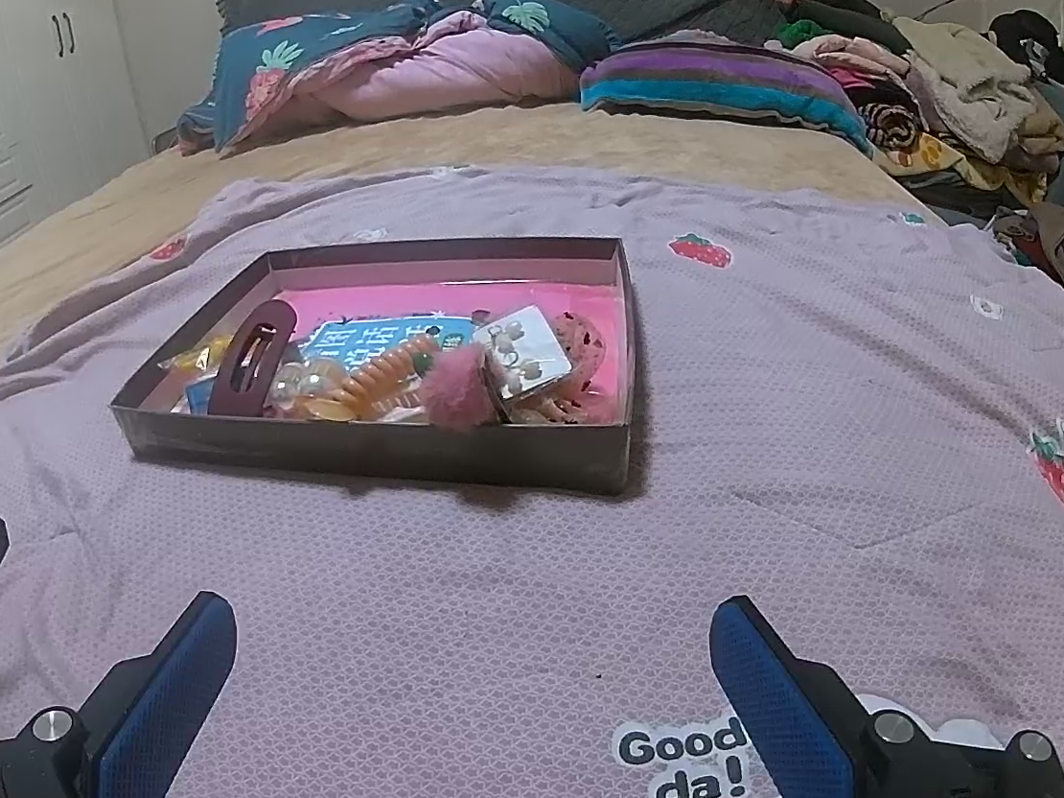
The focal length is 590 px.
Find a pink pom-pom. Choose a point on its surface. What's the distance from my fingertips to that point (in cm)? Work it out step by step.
Where the fingertips would meet: pixel (478, 600), depth ≈ 12.9 cm
Pink pom-pom: pixel (453, 394), depth ≈ 24.7 cm
Ahead = object depth - fingertip depth = 24.7 - 12.9 = 11.8 cm
Right of the fingertips ≈ -0.9 cm
Down from the fingertips ≈ -5.5 cm
Total distance = √(ahead² + right² + down²) = √(11.8² + (-0.9)² + (-5.5)²) = 13.0 cm
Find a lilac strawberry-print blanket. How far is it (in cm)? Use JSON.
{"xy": [469, 797], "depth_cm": 16.8}
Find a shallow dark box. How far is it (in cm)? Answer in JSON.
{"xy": [581, 459], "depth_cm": 26.2}
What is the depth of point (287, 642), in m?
0.221
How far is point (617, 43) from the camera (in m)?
1.165
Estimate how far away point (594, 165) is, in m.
0.728
